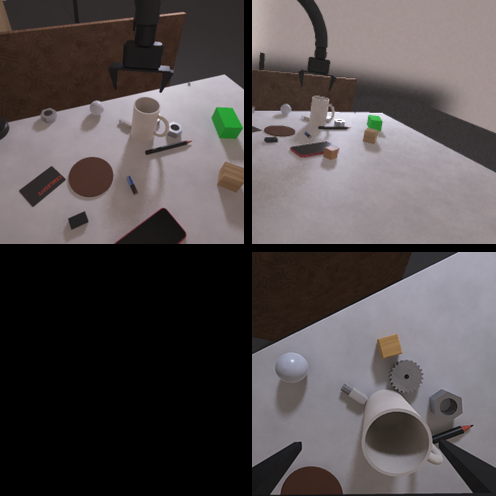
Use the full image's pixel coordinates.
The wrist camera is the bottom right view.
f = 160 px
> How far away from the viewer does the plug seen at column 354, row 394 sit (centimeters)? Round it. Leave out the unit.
24
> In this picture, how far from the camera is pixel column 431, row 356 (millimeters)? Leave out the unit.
252
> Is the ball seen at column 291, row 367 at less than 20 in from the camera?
Yes.
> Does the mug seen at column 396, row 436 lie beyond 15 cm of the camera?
Yes.
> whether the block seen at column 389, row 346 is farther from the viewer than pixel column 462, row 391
No.
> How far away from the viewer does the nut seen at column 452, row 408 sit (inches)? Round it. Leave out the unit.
10
